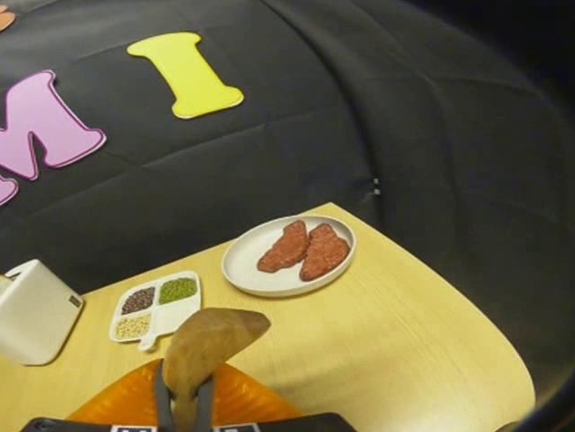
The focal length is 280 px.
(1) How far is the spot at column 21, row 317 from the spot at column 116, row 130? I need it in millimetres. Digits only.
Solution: 428
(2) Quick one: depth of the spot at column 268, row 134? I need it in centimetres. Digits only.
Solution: 57.8
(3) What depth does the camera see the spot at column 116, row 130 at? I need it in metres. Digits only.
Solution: 0.434
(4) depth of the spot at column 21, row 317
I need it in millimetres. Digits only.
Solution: 232
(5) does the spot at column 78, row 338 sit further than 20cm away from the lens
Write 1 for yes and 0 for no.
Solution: 1
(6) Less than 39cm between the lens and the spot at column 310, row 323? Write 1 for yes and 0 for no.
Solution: 1
